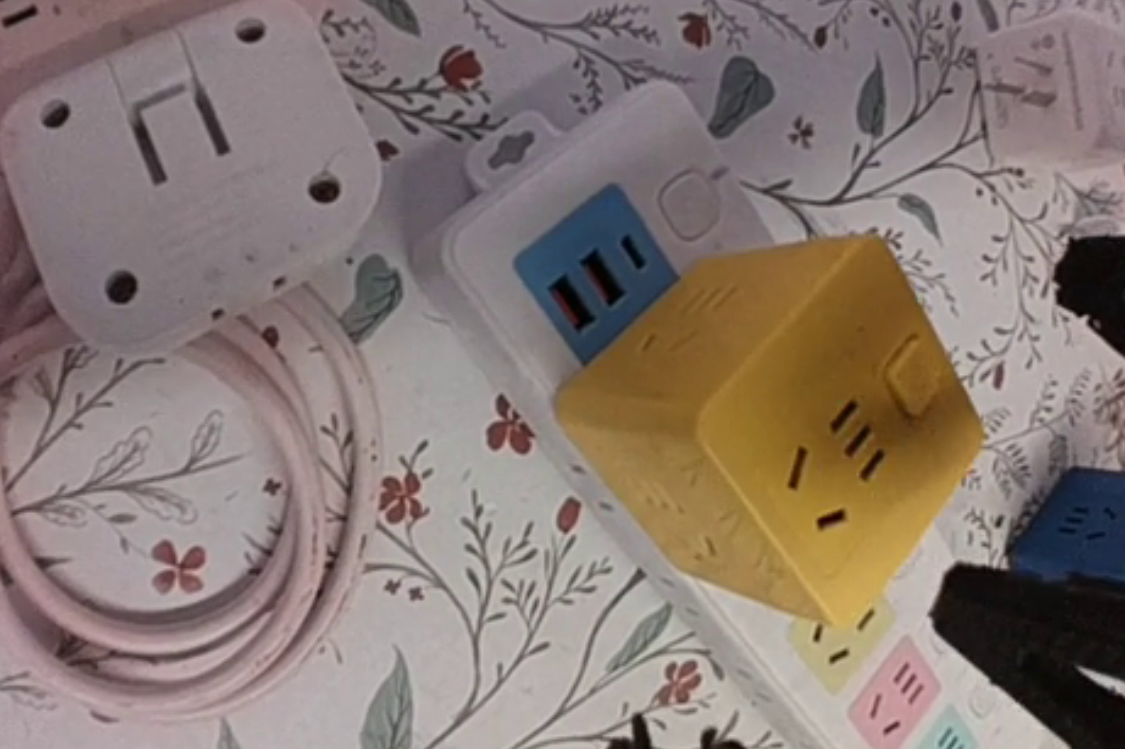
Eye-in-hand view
Q1. How do I get the yellow cube adapter at [782, 420] to the location of the white adapter at [196, 167]? Answer in camera directions: left/right, up/down, forward/back.
A1. Left: 102 millimetres, up: 44 millimetres, back: 20 millimetres.

Q2. Is the yellow cube adapter at [782, 420] less than 40 millimetres in width?
A2. No.

